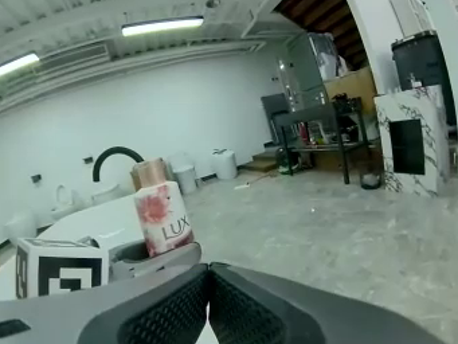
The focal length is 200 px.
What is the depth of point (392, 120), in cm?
126.1
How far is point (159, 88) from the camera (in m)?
3.689
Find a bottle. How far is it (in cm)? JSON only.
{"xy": [161, 211], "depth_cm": 22.3}
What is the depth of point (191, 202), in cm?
291.6
